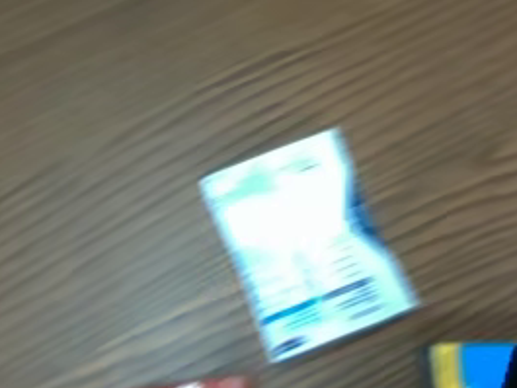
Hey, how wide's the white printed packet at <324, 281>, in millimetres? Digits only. 77
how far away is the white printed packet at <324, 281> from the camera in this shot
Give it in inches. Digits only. 13.3
